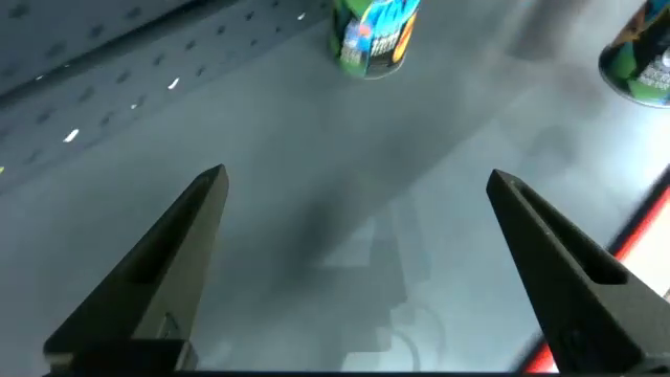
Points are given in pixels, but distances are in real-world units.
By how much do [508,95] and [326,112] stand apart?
156mm

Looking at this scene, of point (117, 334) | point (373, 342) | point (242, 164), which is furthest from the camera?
point (242, 164)

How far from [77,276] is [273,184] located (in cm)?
13.5

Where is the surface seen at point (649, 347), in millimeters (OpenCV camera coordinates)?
(58, 29, 63)

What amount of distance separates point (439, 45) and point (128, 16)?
0.249 metres

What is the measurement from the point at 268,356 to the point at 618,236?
0.811ft

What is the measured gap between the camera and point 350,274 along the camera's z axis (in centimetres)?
22.0

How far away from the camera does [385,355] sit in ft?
0.656

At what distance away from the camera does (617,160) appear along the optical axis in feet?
0.860

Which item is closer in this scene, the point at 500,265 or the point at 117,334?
the point at 117,334

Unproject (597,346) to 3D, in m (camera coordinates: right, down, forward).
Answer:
(0.057, 0.033, 0.073)

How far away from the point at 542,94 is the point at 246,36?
0.832 ft

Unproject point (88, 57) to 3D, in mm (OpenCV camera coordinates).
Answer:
(-157, -87, 216)

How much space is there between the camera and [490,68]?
304 mm

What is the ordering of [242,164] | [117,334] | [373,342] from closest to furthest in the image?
[117,334]
[373,342]
[242,164]

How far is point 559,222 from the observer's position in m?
0.095

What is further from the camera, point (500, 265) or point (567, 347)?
point (500, 265)

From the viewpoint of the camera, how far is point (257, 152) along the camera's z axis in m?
0.259

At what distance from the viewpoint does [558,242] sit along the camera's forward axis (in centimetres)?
8.8

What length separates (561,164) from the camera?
26.0cm

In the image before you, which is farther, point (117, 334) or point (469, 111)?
point (469, 111)

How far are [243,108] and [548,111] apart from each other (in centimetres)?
25.2

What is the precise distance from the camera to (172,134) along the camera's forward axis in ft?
0.865
